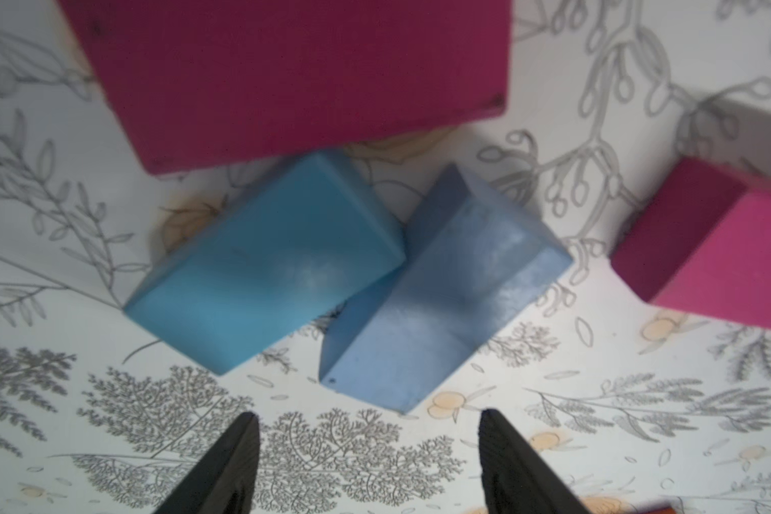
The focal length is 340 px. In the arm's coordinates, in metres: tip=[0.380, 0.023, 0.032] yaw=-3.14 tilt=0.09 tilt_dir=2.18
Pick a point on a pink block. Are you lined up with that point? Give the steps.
Pink block: pixel (732, 249)
Going straight down, the gripper lands at: (362, 373)
Offset right in the image ≈ 0.073 m
Offset up in the image ≈ 0.054 m
Image right, in the arm's axes = (cos(yaw), sin(yaw)) = (cos(-3.14), sin(-3.14)) = (-1.000, -0.002)
Image up, in the arm's axes = (-sin(yaw), cos(yaw)) = (0.002, -1.000)
Move = offset right × image right + offset up × image up = 0.073 × (-1.000, -0.002) + 0.054 × (0.002, -1.000) = (-0.073, -0.054) m
New position = tip + move = (0.380, 0.023) + (-0.073, -0.054) = (0.307, -0.031) m
Distance to move = √((-0.073)² + (-0.054)²) = 0.091 m
Lined up (within 0.02 m)? 0.091 ≥ 0.02, so no
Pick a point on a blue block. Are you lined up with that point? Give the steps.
Blue block: pixel (307, 241)
Going straight down, the gripper lands at: (362, 373)
Offset right in the image ≈ -0.011 m
Offset up in the image ≈ 0.056 m
Image right, in the arm's axes = (cos(yaw), sin(yaw)) = (cos(-3.14), sin(-3.14)) = (-1.000, -0.002)
Image up, in the arm's axes = (-sin(yaw), cos(yaw)) = (0.002, -1.000)
Move = offset right × image right + offset up × image up = -0.011 × (-1.000, -0.002) + 0.056 × (0.002, -1.000) = (0.011, -0.056) m
New position = tip + move = (0.380, 0.023) + (0.011, -0.056) = (0.391, -0.033) m
Distance to move = √(0.011² + (-0.056)²) = 0.057 m
Lined up (within 0.02 m)? 0.057 ≥ 0.02, so no
